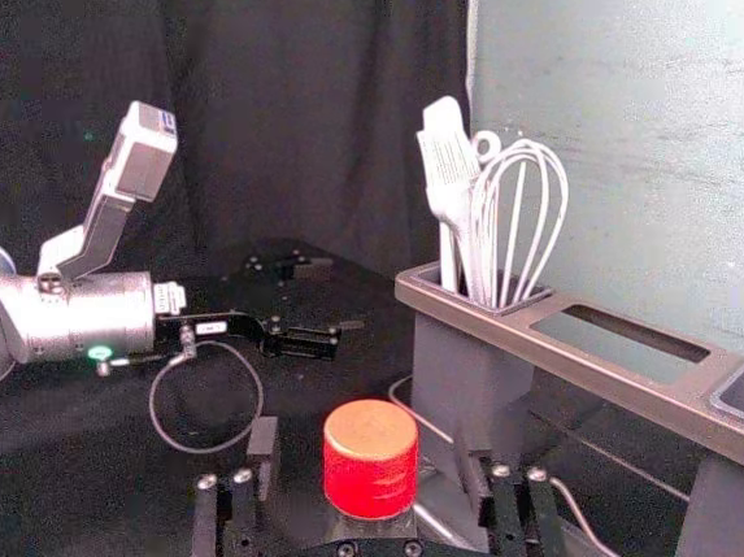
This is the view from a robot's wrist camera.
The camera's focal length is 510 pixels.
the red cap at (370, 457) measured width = 3 cm.
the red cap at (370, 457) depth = 15 cm.
